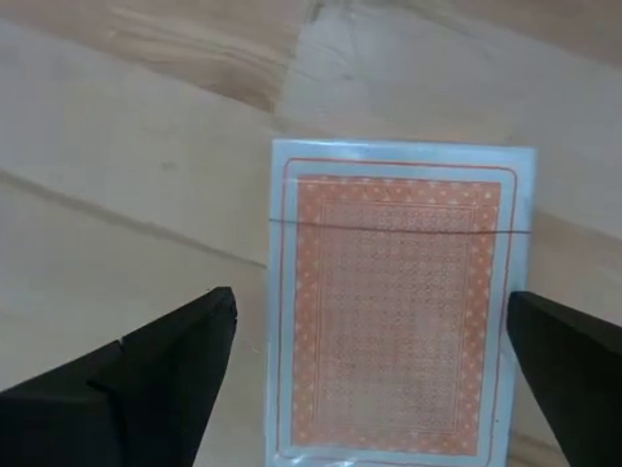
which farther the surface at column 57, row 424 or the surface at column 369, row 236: surface at column 369, row 236
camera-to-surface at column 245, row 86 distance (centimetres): 11.4
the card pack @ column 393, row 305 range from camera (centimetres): 10.9
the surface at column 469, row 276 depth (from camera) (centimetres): 10.8
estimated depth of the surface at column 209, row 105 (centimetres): 11.5
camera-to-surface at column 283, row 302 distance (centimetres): 11.3
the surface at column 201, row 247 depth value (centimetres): 12.0
